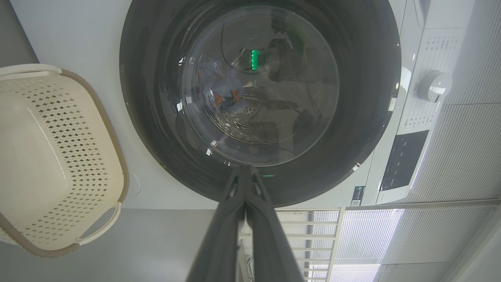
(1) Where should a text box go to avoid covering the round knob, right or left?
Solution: Left.
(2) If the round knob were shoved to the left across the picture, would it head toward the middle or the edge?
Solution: The middle.
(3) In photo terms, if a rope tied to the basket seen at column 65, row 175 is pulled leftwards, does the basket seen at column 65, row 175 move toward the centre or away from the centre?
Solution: Away from the centre.
